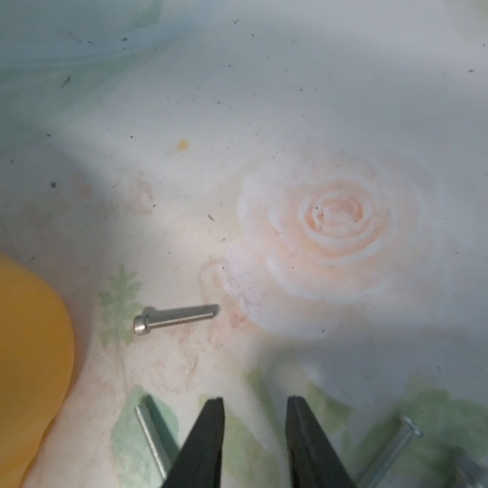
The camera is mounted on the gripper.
The in-plane displacement between the gripper axis and the thin screw seen at (153, 319) amounts to 4.6 cm left and 0.4 cm up.
The fingertips would draw even with the thin screw seen at (153, 319) after a forward move of 4.0 cm.
